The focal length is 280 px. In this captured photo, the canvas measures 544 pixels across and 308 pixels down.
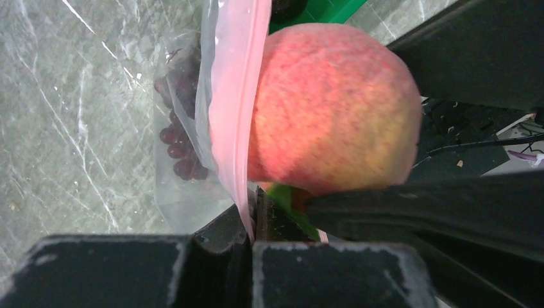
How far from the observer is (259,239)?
77mm

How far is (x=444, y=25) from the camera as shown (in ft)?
0.295

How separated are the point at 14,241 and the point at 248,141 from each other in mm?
616

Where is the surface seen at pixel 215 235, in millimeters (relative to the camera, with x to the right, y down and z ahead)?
(-16, 23, 79)

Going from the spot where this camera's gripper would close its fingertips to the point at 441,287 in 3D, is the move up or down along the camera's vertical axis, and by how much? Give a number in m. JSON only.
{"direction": "down", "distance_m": 0.018}

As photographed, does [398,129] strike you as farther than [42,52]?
No

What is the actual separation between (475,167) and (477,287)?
354 millimetres

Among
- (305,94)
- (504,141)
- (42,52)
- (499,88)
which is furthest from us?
(42,52)

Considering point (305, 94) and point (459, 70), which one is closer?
point (305, 94)

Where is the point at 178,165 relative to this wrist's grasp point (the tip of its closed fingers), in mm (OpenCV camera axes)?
(-128, -3, 247)

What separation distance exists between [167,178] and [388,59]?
1.260 feet

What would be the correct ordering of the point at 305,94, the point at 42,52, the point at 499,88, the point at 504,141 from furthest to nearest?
1. the point at 42,52
2. the point at 504,141
3. the point at 499,88
4. the point at 305,94

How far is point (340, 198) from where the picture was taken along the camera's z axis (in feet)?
0.247

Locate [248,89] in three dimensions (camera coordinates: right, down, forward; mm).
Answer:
(-6, -18, 77)

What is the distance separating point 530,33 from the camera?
0.083 metres

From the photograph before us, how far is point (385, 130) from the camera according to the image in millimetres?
73

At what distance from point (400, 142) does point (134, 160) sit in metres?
0.408

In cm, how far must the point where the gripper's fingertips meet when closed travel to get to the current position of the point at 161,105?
28.2

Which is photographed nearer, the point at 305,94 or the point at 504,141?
the point at 305,94

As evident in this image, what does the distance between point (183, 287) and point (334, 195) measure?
53 millimetres

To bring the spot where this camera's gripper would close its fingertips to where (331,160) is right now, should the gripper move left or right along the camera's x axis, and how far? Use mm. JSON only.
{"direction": "right", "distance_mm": 22}

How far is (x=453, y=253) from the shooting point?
6.2 centimetres

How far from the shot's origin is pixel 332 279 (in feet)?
0.102

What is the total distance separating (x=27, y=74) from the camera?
1.263ft

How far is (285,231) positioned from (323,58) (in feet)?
0.167

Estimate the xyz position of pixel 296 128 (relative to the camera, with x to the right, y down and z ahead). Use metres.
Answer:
(0.006, -0.007, 0.072)

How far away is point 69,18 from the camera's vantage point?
35.7cm
